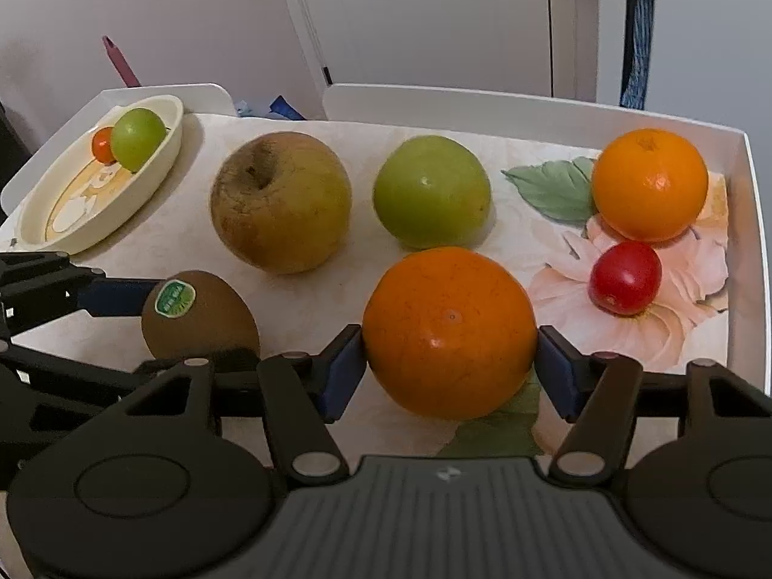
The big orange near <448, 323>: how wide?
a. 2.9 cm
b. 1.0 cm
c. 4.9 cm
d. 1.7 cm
c

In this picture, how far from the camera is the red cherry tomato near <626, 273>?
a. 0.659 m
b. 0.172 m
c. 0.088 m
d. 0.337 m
b

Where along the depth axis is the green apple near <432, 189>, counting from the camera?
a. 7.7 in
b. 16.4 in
a

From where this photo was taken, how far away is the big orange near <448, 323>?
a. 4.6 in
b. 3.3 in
a

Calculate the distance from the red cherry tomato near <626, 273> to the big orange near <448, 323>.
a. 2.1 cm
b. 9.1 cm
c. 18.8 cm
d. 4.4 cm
b

